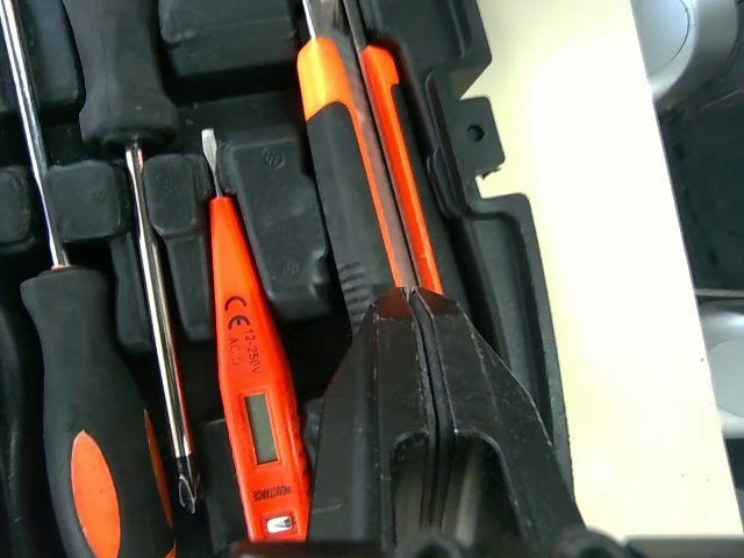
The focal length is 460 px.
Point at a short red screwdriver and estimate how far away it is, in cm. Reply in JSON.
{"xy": [250, 384], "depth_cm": 10.3}
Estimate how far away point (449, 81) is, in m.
0.117
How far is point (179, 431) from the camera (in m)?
0.107
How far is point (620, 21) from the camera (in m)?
0.146
